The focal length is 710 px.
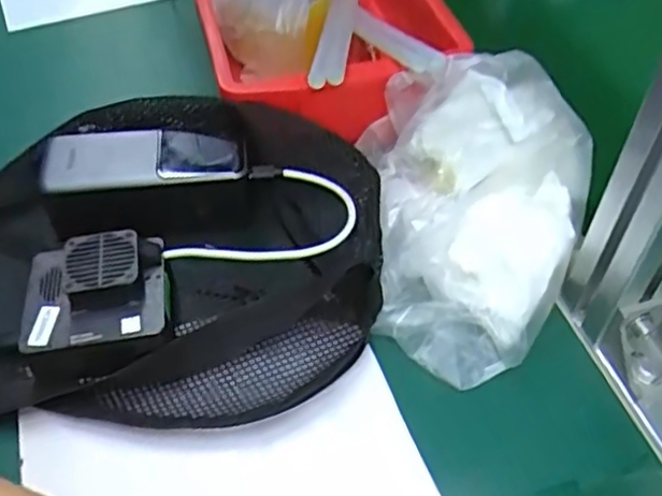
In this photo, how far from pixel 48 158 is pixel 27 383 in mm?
144

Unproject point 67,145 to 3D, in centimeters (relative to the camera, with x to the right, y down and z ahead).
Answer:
(-16.9, -6.6, 45.2)

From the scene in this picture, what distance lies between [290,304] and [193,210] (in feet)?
0.34

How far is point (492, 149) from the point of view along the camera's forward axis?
43.9cm

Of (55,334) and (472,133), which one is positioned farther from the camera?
(472,133)

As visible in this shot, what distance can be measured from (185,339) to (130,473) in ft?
0.25

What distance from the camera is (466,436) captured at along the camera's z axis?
56.5 cm

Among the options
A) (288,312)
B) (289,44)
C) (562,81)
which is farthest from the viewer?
(562,81)

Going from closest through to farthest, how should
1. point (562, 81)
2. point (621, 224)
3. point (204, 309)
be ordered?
point (621, 224), point (204, 309), point (562, 81)

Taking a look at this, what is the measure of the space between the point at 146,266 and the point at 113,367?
0.06 meters

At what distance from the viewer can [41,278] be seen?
1.342ft

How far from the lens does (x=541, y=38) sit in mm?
810

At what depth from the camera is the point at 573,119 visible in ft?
1.44

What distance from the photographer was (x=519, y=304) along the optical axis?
1.320 ft

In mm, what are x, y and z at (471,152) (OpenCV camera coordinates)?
(88, -59, 441)

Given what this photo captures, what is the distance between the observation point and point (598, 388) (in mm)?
538

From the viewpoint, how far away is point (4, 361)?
394mm

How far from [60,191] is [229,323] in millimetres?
136

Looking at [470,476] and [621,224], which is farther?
[470,476]

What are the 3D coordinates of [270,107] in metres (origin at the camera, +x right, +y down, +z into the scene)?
(-0.040, -0.092, 0.465)

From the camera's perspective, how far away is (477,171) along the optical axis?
0.45 metres

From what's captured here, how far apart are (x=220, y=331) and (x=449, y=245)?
141 mm

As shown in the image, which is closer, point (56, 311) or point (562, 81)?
point (56, 311)
